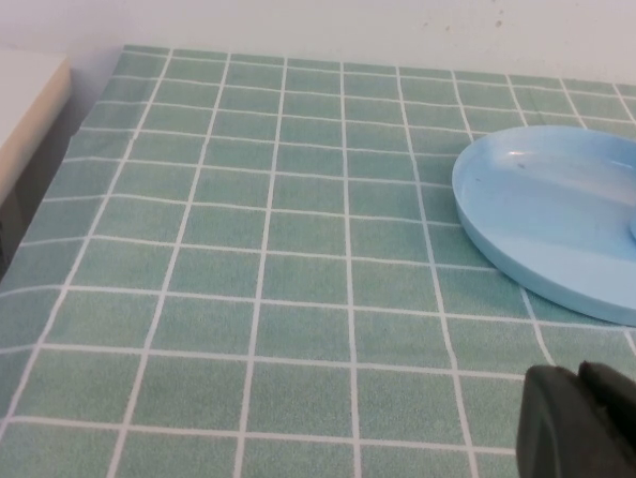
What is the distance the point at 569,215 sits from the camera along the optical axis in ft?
1.386

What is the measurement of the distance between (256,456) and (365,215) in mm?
185

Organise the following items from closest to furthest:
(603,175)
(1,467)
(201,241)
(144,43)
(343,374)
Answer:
(1,467) < (343,374) < (201,241) < (603,175) < (144,43)

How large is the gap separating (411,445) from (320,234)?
15.1cm

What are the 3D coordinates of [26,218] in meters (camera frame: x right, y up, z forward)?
(-0.192, 0.014, 0.436)

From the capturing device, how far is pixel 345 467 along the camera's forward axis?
0.870 ft

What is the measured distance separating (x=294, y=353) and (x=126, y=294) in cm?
9.4

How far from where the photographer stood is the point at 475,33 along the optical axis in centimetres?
58.1

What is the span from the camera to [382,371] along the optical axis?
0.308 metres

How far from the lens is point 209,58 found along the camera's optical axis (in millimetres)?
573

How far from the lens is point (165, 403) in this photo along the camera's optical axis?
0.933 feet

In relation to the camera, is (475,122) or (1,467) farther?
(475,122)

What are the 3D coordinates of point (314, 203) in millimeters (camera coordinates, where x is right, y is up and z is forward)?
(-2, 23, 417)

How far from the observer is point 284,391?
29.4cm

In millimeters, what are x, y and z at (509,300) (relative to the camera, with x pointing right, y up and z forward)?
(104, -34, 355)

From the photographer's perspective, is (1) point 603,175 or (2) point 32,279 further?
(1) point 603,175

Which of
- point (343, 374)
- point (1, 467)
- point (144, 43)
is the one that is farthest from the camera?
point (144, 43)

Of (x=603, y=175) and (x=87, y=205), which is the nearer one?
(x=87, y=205)

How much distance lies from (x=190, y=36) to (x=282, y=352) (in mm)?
365

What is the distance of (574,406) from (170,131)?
1.365ft

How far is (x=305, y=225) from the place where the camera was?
397 millimetres

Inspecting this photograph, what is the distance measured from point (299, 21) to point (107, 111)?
18.9 cm

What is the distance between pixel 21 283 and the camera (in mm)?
339
